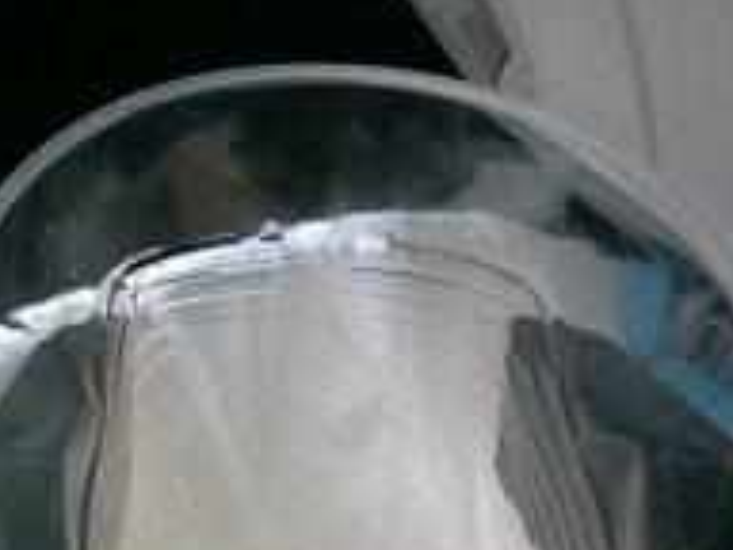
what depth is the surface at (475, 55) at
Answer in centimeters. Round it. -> 21
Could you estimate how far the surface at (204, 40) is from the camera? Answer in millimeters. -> 935
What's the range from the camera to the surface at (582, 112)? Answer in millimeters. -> 211
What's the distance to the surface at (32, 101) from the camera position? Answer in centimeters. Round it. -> 90
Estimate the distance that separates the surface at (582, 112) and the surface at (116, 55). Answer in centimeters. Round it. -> 79
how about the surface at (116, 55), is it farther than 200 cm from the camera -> nope
